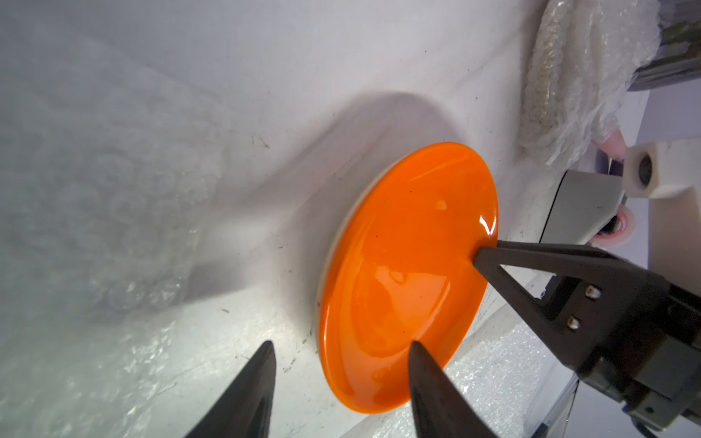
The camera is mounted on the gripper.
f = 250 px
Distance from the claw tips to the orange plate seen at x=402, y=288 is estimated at 6.6 cm.
